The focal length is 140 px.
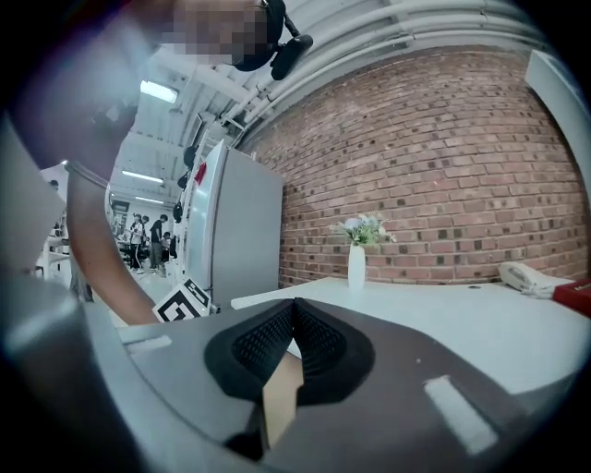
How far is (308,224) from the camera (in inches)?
38.68

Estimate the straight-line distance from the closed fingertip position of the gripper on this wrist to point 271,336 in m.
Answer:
0.034

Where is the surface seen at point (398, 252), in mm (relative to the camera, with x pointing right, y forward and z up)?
(506, 599, -101)

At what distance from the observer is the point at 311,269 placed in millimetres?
920

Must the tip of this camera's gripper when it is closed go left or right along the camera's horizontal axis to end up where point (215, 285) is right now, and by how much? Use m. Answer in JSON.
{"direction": "left", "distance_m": 0.413}

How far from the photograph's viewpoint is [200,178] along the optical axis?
802 mm

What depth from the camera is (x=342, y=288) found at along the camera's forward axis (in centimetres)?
58.0

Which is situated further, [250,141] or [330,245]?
[250,141]

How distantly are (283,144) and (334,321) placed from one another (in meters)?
1.565

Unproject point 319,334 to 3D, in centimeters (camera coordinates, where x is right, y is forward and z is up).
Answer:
(1.4, 7.6, -6.4)

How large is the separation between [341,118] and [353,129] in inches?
7.14

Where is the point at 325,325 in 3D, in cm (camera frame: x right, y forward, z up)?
(1.7, 7.2, -5.5)

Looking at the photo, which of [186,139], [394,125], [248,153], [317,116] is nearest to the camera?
[394,125]

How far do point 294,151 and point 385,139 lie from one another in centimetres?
77.5

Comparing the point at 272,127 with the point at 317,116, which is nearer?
the point at 317,116

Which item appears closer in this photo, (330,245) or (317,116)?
(330,245)

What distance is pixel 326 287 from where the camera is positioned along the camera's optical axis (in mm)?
606

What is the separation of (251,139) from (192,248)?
6.087ft

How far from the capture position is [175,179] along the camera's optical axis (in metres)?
3.585

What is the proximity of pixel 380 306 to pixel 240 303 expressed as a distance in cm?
43.2

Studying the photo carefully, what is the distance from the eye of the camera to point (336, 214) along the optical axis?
33.44 inches

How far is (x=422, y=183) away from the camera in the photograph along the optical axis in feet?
1.771

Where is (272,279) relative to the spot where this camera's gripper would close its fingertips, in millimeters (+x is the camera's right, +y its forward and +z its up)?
(-159, 869, -288)

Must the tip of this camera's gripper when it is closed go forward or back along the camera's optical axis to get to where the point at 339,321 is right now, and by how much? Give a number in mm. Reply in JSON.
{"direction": "back", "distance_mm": 34}

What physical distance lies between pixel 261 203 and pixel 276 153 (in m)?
0.760

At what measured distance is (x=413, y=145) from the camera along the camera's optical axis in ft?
1.850

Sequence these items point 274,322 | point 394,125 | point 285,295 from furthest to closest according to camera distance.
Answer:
point 394,125
point 285,295
point 274,322
